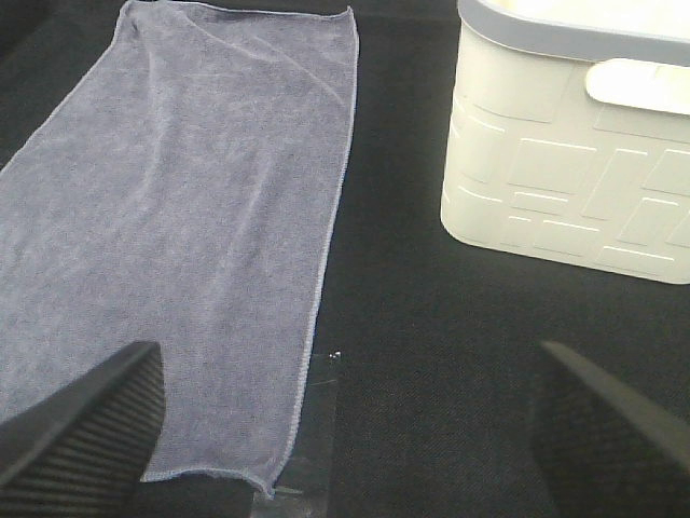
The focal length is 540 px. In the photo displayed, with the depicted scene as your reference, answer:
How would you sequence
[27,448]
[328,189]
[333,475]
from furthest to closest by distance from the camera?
[328,189] → [333,475] → [27,448]

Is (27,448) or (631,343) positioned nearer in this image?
(27,448)

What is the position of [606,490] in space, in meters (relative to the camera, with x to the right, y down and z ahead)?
(0.043, 0.041, 0.090)

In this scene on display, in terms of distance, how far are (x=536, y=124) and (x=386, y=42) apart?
0.359m

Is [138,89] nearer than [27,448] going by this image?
No

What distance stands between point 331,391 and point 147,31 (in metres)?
0.481

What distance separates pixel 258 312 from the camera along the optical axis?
0.376 meters

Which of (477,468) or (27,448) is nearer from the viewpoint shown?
(27,448)

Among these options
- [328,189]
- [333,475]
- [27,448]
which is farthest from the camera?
[328,189]

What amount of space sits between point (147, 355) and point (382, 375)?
0.853ft

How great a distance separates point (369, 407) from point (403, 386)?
2.6 cm

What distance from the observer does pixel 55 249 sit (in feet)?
1.361

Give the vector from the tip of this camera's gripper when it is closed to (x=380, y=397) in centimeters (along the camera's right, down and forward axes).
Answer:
(2.2, 6.8, 22.2)

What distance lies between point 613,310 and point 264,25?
48.6 cm

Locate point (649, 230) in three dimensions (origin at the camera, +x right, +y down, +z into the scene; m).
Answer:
(0.192, -0.006, 0.343)

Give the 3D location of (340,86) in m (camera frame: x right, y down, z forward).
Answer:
(-0.005, -0.158, 0.557)

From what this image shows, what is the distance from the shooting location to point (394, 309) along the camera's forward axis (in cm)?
38.4

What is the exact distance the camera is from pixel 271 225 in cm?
43.1

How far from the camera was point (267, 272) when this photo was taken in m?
0.399

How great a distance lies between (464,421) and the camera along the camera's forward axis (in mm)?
333

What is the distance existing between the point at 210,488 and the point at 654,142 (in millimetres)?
306

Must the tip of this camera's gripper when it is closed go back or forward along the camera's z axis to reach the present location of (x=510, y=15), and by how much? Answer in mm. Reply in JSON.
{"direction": "forward", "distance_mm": 140}

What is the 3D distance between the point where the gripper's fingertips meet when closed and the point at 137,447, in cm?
4.4

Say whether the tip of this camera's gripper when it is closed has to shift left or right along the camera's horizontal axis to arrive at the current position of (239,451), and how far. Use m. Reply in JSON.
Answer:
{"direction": "left", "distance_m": 0.062}

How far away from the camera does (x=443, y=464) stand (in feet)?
1.038

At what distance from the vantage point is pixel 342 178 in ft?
1.530

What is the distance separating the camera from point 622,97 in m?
0.262
